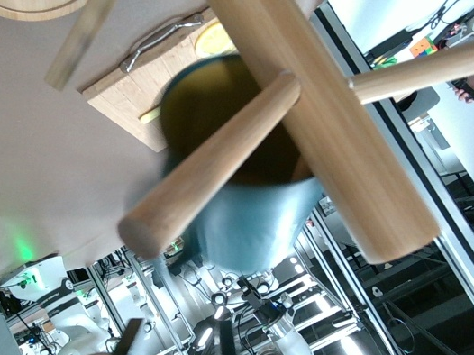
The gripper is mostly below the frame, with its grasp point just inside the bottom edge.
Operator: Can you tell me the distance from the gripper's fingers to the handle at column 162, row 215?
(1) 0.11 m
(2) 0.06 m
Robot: 1
